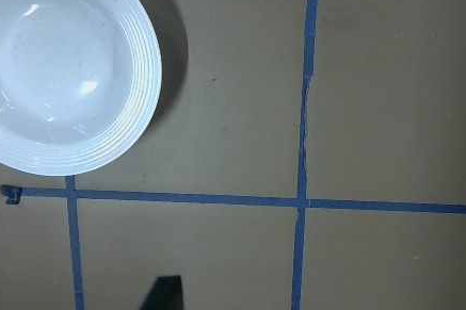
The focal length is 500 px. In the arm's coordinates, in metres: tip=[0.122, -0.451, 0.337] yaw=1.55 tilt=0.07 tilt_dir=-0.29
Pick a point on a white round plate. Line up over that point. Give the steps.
White round plate: pixel (55, 63)
Where the gripper would land: (313, 101)
Error right in the image: about -0.254 m
Error up in the image: about 0.046 m
Image right, in the arm's axes = (cos(yaw), sin(yaw)) = (cos(1.55), sin(1.55)) = (0.021, 1.000)
Image up, in the arm's axes = (-sin(yaw), cos(yaw)) = (-1.000, 0.021)
Move = error right * image right + error up * image up = -0.254 * (0.021, 1.000) + 0.046 * (-1.000, 0.021) = (-0.051, -0.253) m
Goal = tip + move = (0.122, -0.451) + (-0.051, -0.253) = (0.071, -0.704) m
Length of the move = sqrt((-0.051)^2 + (-0.253)^2) = 0.258 m
Lined up already (within 0.02 m)? 0.258 >= 0.02, so no
